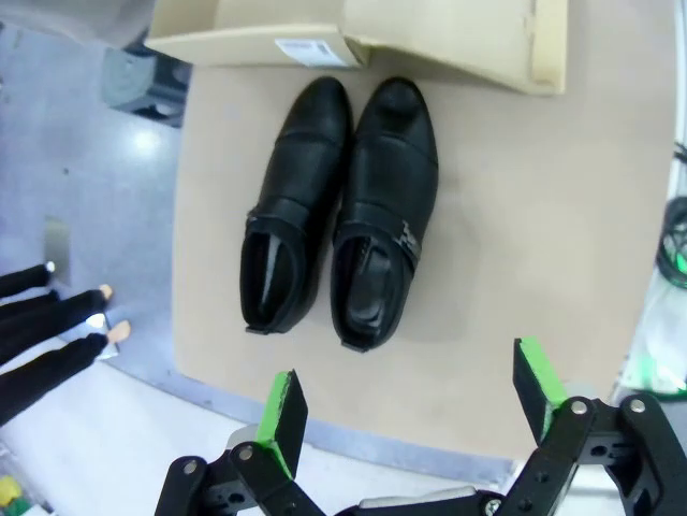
* **the spot at (471, 101) distance from lens (millimeters):** 373
* **depth at the spot at (437, 428) (millimeters):** 463
* **the spot at (607, 299) range from camera (millimeters):** 380
* **dist the spot at (607, 299) to the spot at (657, 374) (millimeters):** 255
